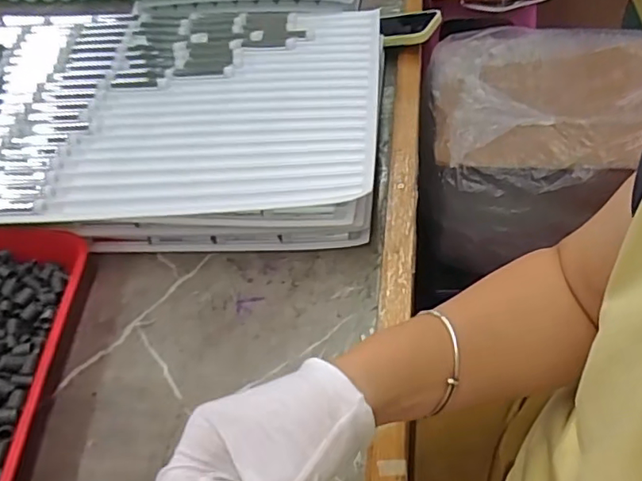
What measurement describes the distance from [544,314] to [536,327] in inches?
0.40

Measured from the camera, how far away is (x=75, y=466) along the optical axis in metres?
0.450

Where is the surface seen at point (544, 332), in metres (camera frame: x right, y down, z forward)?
(0.141, 0.058, 0.326)

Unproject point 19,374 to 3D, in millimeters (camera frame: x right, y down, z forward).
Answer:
(-227, 103, 465)

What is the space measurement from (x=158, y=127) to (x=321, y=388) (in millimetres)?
387

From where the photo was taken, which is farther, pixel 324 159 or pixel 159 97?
pixel 159 97

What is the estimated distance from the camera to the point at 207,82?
61.5 cm

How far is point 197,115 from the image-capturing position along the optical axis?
0.581m

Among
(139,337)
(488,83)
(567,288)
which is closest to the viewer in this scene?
(567,288)

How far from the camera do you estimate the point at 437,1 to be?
1.238m

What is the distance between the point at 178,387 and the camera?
476mm

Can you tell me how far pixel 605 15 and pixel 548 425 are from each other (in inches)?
62.74

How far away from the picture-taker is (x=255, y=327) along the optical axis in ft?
1.633

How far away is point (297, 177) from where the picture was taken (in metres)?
0.503

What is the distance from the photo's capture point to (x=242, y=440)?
266 millimetres

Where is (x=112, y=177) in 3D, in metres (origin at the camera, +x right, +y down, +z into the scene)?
(-0.186, -0.058, 0.539)

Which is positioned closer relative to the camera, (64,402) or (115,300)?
(64,402)

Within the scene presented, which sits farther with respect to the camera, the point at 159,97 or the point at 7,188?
the point at 159,97

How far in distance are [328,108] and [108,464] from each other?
0.367 m

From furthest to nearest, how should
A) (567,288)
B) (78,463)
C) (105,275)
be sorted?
(105,275) → (78,463) → (567,288)

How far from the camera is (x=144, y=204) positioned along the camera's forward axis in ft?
1.662

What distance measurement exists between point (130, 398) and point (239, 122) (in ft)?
0.891

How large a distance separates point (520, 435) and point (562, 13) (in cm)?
144.5
